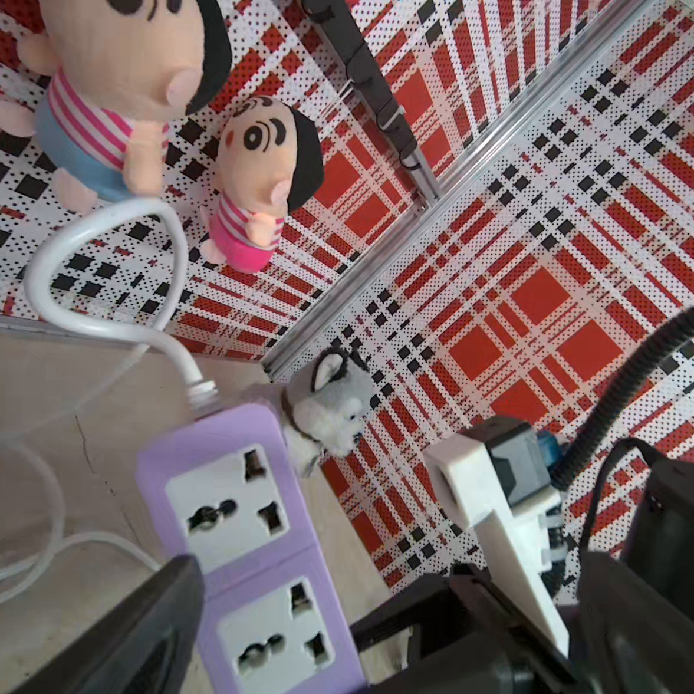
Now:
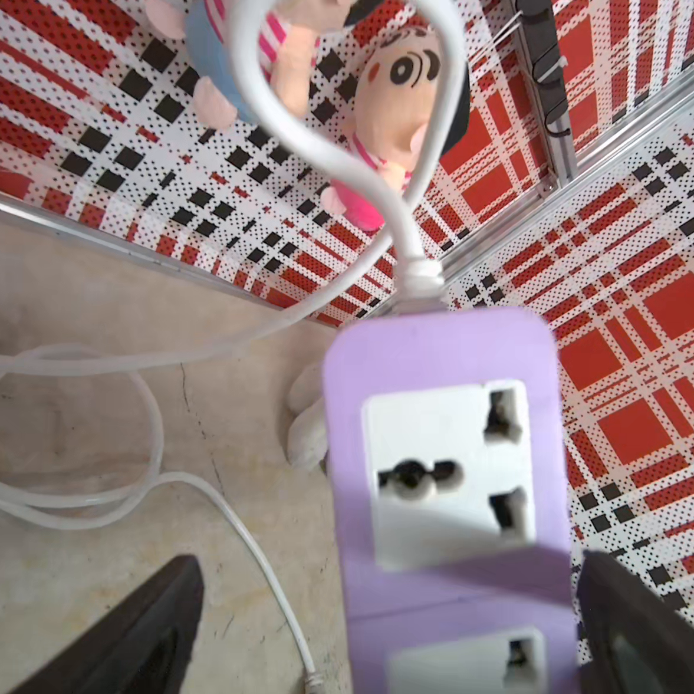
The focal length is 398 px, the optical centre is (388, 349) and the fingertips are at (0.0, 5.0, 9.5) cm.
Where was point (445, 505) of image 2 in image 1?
[230, 525]
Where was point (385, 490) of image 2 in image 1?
[194, 529]
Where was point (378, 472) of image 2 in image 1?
[186, 519]
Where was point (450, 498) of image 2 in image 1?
[232, 521]
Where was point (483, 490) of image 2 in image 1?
[253, 510]
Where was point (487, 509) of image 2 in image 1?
[258, 519]
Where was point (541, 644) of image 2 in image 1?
[308, 583]
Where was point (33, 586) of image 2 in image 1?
out of view
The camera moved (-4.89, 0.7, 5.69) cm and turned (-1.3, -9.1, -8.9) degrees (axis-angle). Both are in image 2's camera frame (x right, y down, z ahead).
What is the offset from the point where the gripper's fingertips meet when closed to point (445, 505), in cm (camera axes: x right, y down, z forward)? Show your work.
In image 1: (230, 525)
Lens distortion: small
With the camera's turn undone = (230, 525) rotated by (1.3, 9.1, 8.9) degrees = (278, 485)
Shift in x = 278 - 445 = -167 px
Pixels from centre = 278 - 388 = -110 px
Depth = (focal length * move right - pixels from centre * move ahead) / shift = (398 * (-4.89) - (-110) * 5.69) / (-167) = (-1946.22 - (-625.9)) / (-167) = -1320.32 / (-167) = 7.9 cm
Right of the camera ~ 1.1 cm
Down from the camera ~ 2.9 cm
Offset = (right, down, depth) - fingertips = (1.1, 2.9, 7.9) - (0.0, 5.0, 9.5) = (1.1, -2.1, -1.6) cm
Between the fingers? no
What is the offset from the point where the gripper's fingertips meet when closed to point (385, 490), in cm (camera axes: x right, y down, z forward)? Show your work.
In image 1: (194, 529)
Lens distortion: small
With the camera's turn undone = (194, 529) rotated by (1.3, 9.1, 8.9) degrees = (246, 482)
Shift in x = 246 - 385 = -139 px
Pixels from centre = 246 - 388 = -142 px
Depth = (focal length * move right - pixels from centre * move ahead) / shift = (398 * (-4.89) - (-142) * 5.69) / (-139) = (-1946.22 - (-807.98)) / (-139) = -1138.24 / (-139) = 8.2 cm
Right of the camera ~ -0.1 cm
Down from the camera ~ 2.7 cm
Offset = (right, down, depth) - fingertips = (-0.1, 2.7, 8.2) - (0.0, 5.0, 9.5) = (-0.1, -2.3, -1.3) cm
Between the fingers? no
